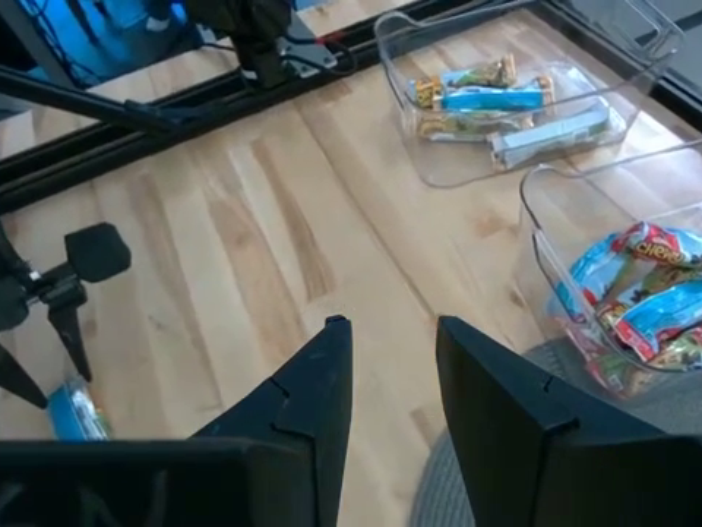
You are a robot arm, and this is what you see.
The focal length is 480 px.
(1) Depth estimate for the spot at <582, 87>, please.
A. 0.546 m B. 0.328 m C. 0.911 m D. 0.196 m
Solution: A
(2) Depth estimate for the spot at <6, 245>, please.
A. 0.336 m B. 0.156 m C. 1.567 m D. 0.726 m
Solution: A
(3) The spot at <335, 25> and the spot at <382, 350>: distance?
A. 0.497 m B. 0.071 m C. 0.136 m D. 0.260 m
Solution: A
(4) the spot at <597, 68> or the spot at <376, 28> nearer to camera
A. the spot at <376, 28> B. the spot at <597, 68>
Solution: A
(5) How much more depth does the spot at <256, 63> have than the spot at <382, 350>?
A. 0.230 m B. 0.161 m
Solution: B
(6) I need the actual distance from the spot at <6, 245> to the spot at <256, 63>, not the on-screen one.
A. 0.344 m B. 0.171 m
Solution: A
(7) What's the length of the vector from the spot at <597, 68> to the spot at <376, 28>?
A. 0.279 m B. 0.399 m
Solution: A
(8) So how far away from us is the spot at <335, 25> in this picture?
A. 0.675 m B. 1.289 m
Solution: A
